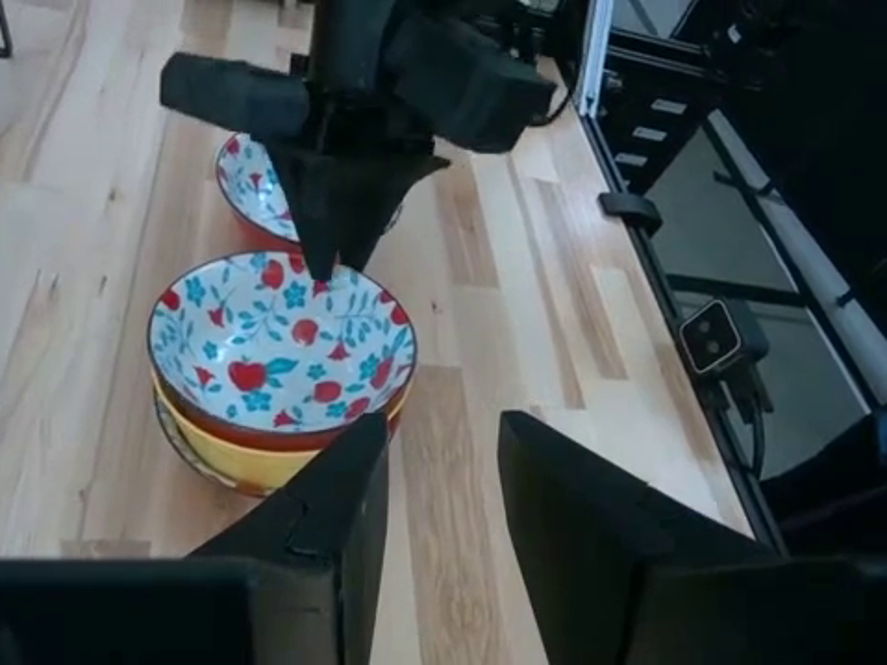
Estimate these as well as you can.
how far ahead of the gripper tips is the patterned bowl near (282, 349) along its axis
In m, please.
0.200 m

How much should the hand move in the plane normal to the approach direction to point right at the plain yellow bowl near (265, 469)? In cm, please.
Left: 6.3 cm and down: 7.9 cm

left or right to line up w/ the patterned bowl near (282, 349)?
Left

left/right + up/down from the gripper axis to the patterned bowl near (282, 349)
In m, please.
Left: 0.070 m and down: 0.059 m

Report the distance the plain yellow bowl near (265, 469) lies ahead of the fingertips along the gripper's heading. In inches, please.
4.5 in

